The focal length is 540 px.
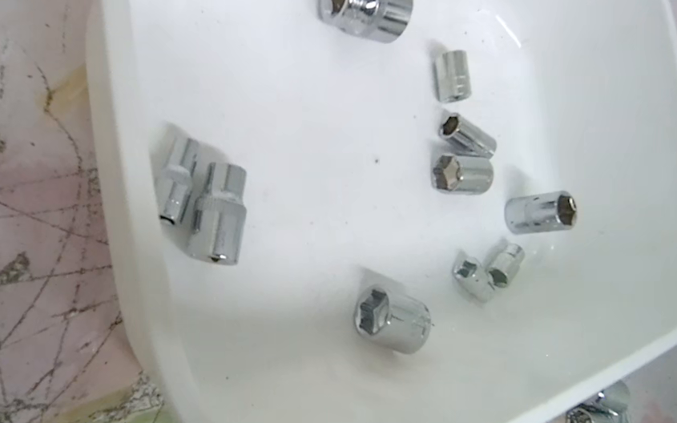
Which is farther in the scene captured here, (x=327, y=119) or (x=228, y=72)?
(x=327, y=119)

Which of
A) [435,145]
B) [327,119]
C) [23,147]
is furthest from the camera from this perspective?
[435,145]

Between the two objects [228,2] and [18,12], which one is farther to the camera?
[228,2]

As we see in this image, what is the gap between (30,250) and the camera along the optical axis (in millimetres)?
144

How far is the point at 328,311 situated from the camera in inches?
7.87

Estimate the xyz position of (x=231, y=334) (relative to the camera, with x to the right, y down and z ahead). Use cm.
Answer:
(-3.7, 3.8, 17.6)

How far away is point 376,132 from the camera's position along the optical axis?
0.223 metres

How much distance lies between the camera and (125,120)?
0.105m

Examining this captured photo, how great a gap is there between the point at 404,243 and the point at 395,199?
0.056 ft

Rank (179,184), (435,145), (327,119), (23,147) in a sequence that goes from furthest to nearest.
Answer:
1. (435,145)
2. (327,119)
3. (179,184)
4. (23,147)

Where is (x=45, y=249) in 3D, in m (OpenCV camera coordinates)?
(-0.086, 0.010, 0.146)

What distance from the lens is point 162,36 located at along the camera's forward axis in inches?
6.78

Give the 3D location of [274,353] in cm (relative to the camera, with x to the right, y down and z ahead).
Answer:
(-2.3, 4.6, 18.4)

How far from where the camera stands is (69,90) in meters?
0.155

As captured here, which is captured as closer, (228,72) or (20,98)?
(20,98)

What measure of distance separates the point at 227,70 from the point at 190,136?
27 millimetres

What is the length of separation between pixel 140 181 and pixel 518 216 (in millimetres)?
204

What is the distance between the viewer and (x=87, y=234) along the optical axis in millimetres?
154

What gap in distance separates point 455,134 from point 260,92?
0.095m

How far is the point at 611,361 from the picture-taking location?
20.6cm

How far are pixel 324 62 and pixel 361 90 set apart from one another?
0.79 inches

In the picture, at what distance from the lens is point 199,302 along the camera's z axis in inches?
6.70

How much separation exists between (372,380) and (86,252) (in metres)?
0.107
